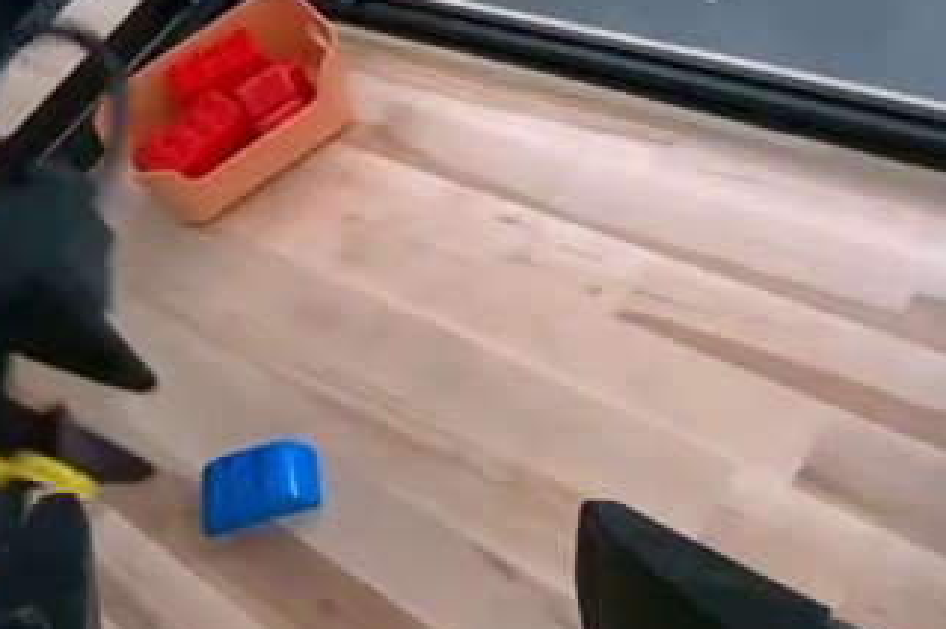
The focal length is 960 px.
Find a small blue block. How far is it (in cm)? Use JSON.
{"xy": [265, 479], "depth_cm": 47.7}
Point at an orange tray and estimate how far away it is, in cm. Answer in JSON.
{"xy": [286, 22], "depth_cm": 63.7}
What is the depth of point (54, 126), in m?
0.717
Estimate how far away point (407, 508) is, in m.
0.466
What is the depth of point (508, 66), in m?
0.608
